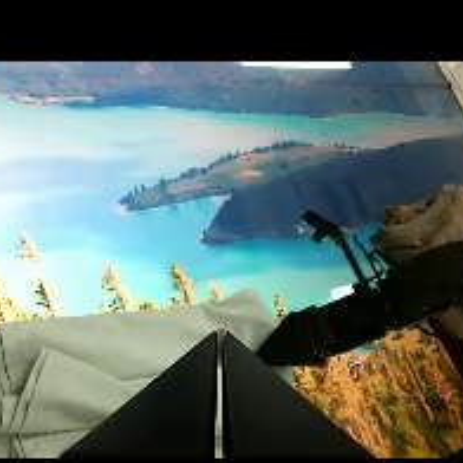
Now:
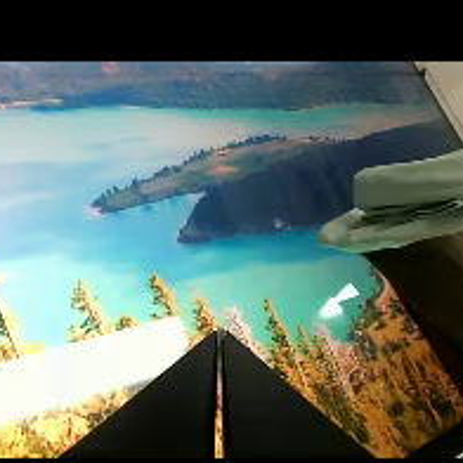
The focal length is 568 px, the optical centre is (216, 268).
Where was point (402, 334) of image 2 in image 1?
[419, 345]
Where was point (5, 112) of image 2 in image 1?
[41, 107]
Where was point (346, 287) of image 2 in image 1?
hidden
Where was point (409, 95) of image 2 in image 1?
[436, 108]
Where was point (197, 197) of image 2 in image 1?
[221, 199]
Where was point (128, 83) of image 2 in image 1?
[160, 84]
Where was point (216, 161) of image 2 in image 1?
[242, 165]
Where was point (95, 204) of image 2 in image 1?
[123, 201]
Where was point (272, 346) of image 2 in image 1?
hidden
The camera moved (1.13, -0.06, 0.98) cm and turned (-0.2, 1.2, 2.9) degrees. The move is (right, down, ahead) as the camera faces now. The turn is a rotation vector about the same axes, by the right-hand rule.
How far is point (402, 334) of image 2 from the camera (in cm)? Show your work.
Match in image 1: (419, 345)
Lens distortion: small
Without the rotation = (419, 345) rotated by (0.2, -1.2, -2.9) degrees = (409, 332)
Shift in x = 409 − 402 = 7 px, too small to triangulate
Depth ≈ 77.4 cm
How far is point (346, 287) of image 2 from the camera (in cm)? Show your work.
Match in image 1: hidden, so can't triangulate
Depth ≈ 76.1 cm
